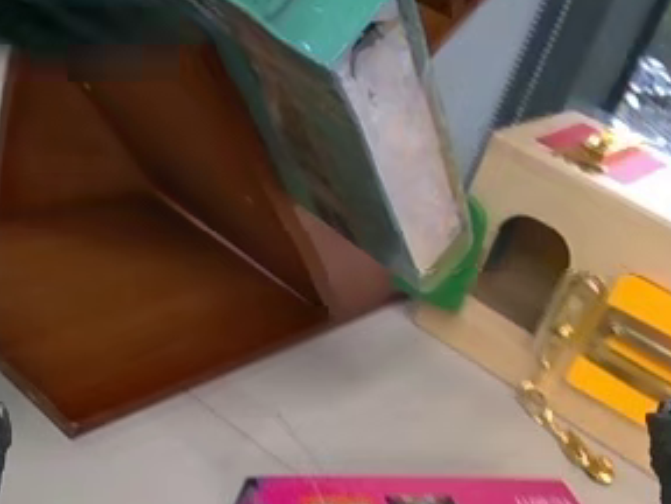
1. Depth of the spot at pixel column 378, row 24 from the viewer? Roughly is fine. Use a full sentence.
Relative to the camera, the spot at pixel column 378, row 24 sits at a depth of 25 cm.
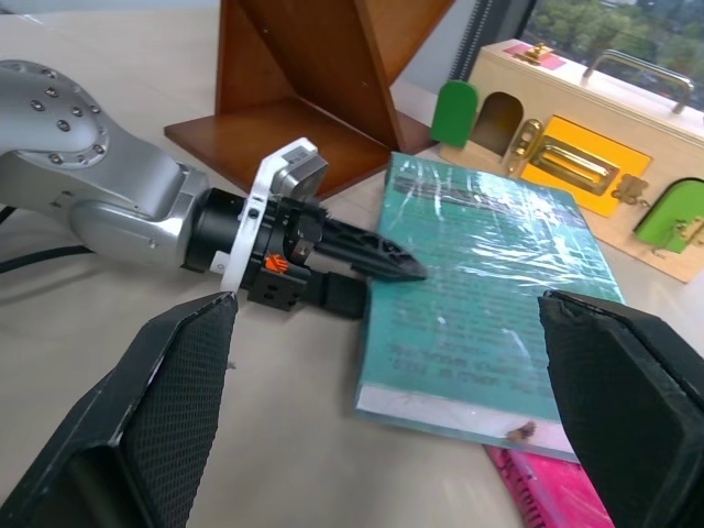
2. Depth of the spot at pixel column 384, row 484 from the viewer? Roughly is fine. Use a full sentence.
Relative to the camera, the spot at pixel column 384, row 484 sits at a depth of 20 cm.
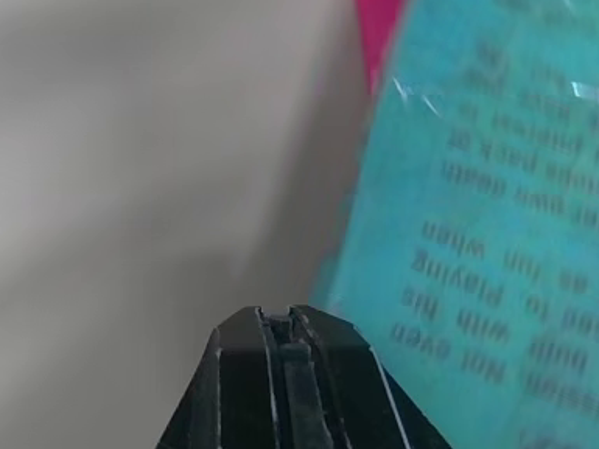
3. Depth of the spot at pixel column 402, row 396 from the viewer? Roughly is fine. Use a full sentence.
Relative to the camera, the spot at pixel column 402, row 396 sits at a depth of 7 cm.
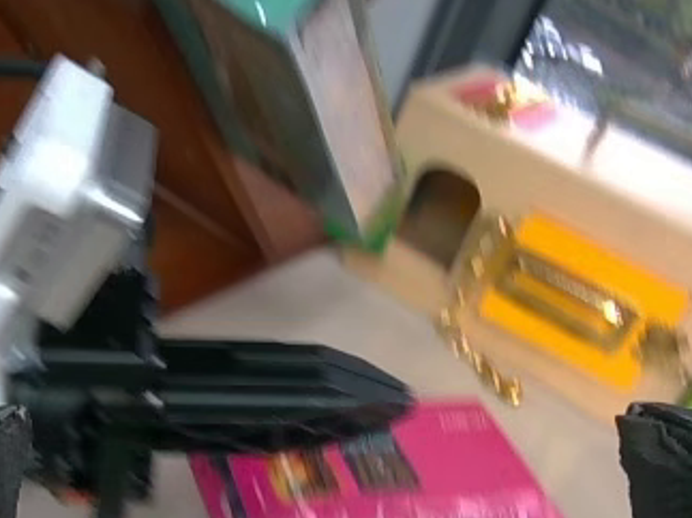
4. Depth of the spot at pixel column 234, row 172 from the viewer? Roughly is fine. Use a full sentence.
Relative to the camera, the spot at pixel column 234, row 172 sits at a depth of 40 cm.
